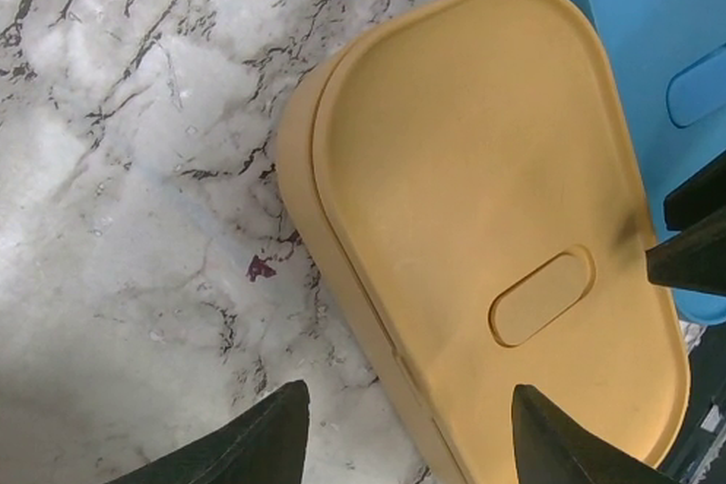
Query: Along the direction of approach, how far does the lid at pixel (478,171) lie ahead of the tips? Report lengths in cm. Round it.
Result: Around 6 centimeters
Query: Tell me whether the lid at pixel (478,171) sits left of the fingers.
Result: No
